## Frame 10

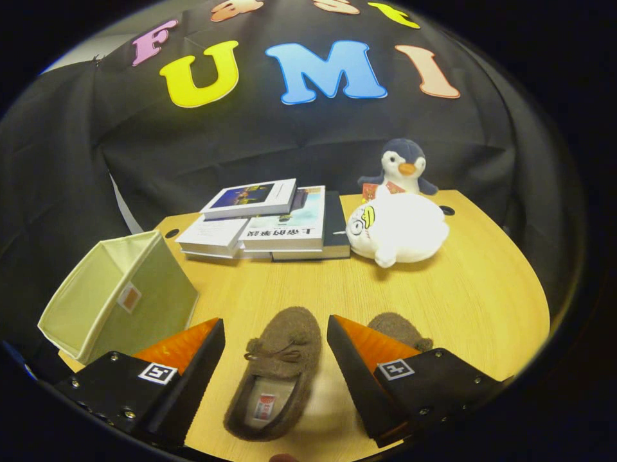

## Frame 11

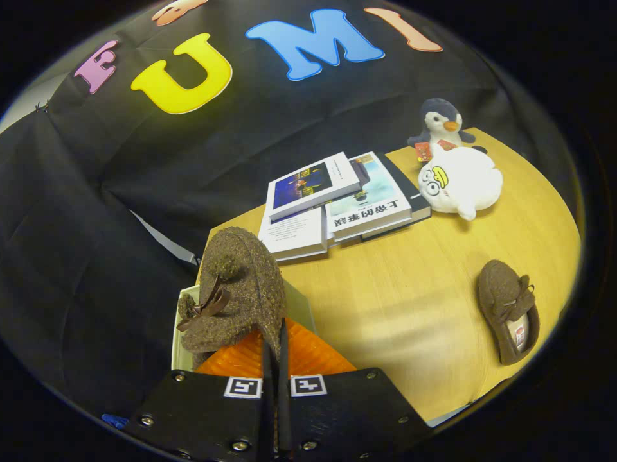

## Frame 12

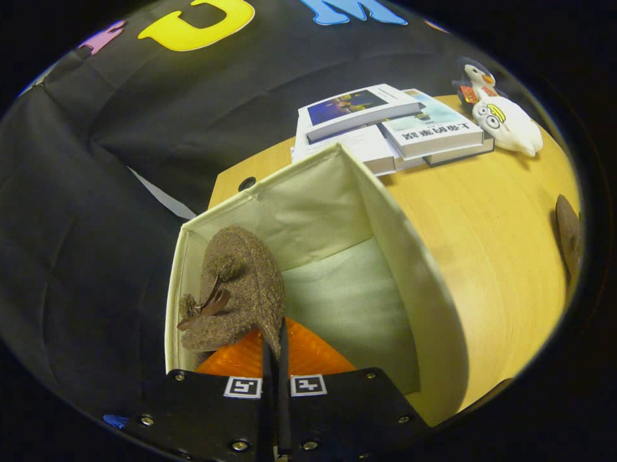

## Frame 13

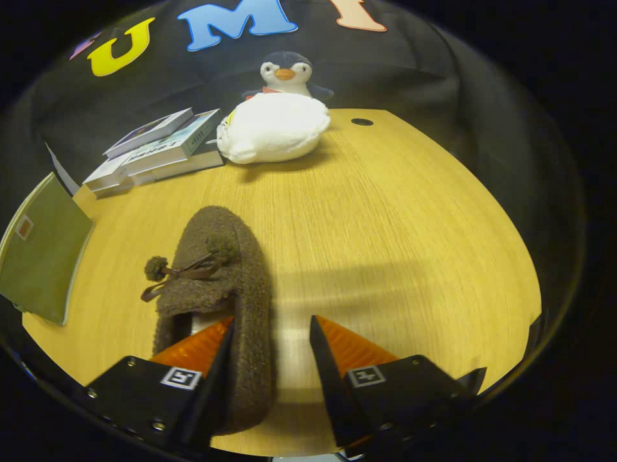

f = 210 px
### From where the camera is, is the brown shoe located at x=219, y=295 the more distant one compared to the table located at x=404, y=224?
No

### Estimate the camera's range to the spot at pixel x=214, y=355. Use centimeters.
8.3 centimeters

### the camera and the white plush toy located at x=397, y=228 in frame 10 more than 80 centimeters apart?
No

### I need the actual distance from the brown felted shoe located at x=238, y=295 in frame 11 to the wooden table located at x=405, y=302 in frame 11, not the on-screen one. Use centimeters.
30.3 centimeters

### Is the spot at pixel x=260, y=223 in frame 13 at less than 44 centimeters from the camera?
Yes

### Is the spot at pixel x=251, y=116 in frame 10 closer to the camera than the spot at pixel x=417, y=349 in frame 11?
No

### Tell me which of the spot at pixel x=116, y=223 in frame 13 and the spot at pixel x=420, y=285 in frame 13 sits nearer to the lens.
The spot at pixel x=420, y=285 in frame 13

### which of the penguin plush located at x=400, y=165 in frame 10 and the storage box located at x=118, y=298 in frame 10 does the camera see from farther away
The penguin plush

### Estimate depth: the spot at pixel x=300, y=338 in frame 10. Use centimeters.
20.8 centimeters

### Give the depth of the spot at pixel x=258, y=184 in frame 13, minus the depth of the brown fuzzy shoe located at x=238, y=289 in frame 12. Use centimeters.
16.3 centimeters

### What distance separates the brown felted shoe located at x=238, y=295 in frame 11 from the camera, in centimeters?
12.4 centimeters

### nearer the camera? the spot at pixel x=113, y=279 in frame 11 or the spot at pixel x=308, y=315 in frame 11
The spot at pixel x=308, y=315 in frame 11

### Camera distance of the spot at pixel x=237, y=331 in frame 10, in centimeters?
28.2 centimeters

